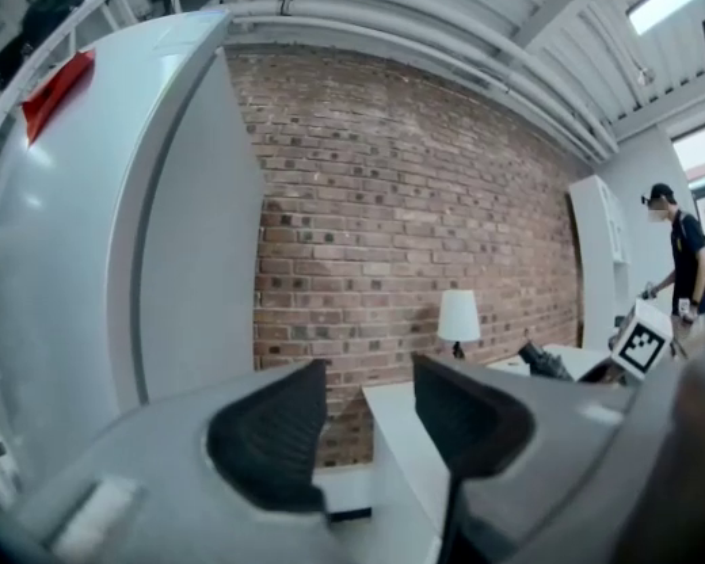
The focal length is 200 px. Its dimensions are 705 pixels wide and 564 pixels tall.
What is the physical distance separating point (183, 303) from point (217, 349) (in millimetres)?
153

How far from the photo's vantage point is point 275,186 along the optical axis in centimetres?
69.0

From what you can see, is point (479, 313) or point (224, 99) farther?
point (479, 313)

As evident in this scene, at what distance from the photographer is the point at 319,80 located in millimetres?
718

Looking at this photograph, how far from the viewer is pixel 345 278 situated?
0.737 m

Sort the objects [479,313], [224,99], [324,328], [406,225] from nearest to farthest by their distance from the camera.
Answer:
1. [224,99]
2. [324,328]
3. [406,225]
4. [479,313]

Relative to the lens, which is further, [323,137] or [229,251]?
[323,137]

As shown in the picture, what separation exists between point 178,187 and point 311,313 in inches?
22.61

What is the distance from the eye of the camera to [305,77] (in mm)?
706

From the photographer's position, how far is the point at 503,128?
95.0 cm

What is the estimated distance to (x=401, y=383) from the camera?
0.770 m

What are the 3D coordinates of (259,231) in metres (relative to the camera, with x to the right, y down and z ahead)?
(-0.332, -0.176, 0.680)

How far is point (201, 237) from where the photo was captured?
0.875ft

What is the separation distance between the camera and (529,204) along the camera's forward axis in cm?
95.6

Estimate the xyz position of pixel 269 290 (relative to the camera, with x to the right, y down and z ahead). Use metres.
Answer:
(-0.288, 0.034, 0.686)

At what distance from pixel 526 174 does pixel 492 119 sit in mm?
434

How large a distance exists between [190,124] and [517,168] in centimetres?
155.8
